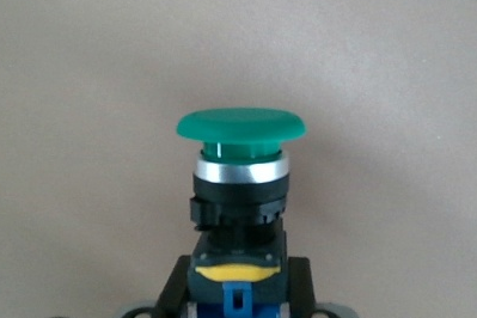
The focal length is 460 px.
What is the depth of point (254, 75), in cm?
31.9
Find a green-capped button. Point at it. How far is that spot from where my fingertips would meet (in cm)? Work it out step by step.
Where the fingertips would meet: at (246, 286), depth ~ 16.4 cm
Green-capped button: at (238, 134), depth ~ 13.3 cm
Ahead = object depth - fingertip depth = 13.3 - 16.4 = -3.1 cm
Right of the fingertips ~ 0.0 cm
Down from the fingertips ~ -5.5 cm
Straight-line distance = sqrt(ahead**2 + right**2 + down**2) = sqrt((-3.1)**2 + 0.0**2 + (-5.5)**2) = 6.3 cm
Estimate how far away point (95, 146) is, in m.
0.330
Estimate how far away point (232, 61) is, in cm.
31.9
